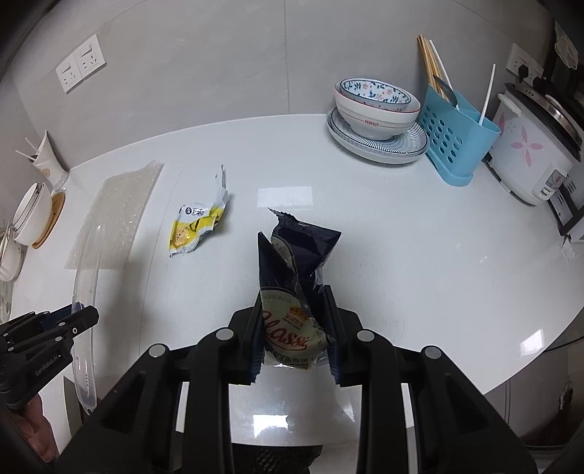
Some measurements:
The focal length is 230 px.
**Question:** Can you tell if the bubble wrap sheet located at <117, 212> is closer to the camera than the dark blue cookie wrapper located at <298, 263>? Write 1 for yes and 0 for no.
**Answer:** 0

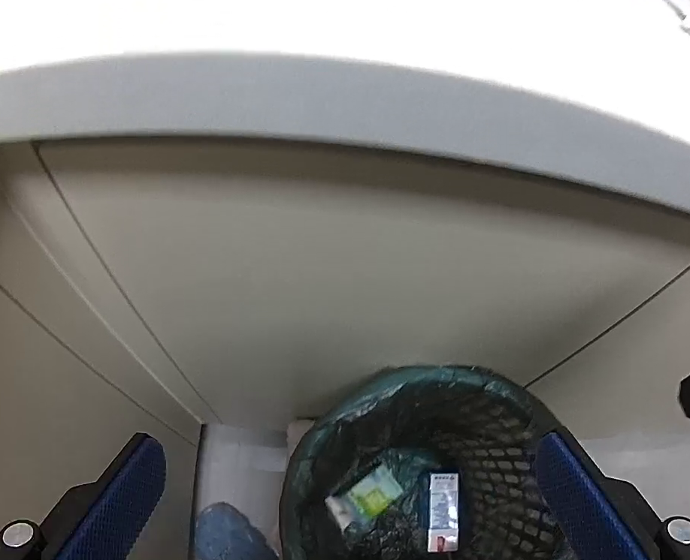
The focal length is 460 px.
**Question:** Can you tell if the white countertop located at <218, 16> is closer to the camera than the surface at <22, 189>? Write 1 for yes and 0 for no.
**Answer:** 1

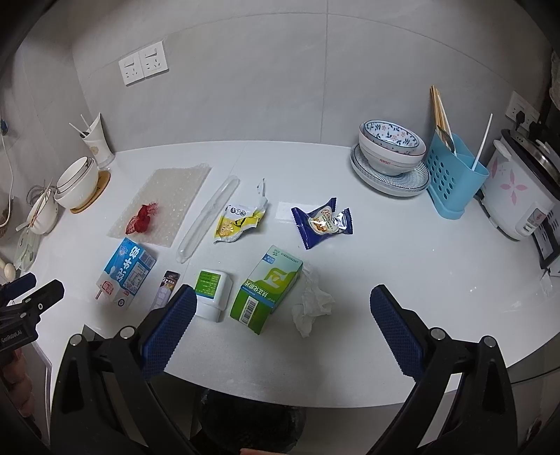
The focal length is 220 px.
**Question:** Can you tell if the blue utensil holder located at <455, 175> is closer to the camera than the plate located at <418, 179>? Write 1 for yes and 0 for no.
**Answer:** 1

